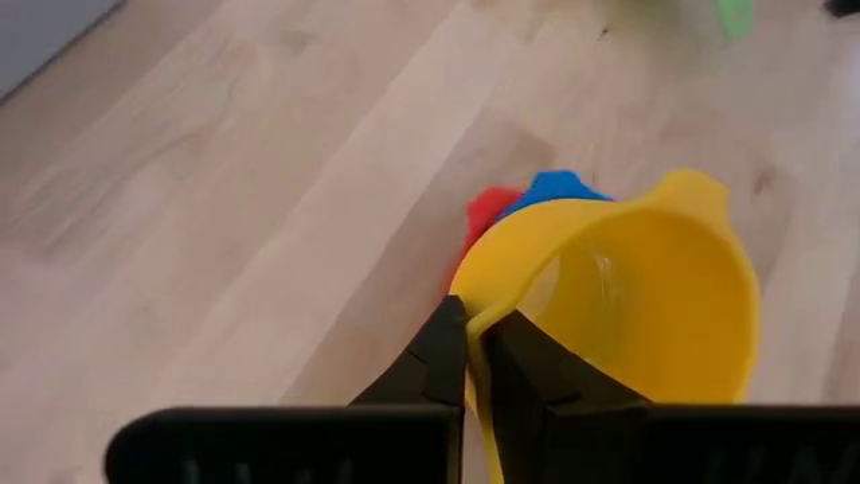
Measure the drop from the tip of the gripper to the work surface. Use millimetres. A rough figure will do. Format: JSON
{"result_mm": 91}
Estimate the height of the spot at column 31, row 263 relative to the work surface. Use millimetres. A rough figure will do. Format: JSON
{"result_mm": 0}
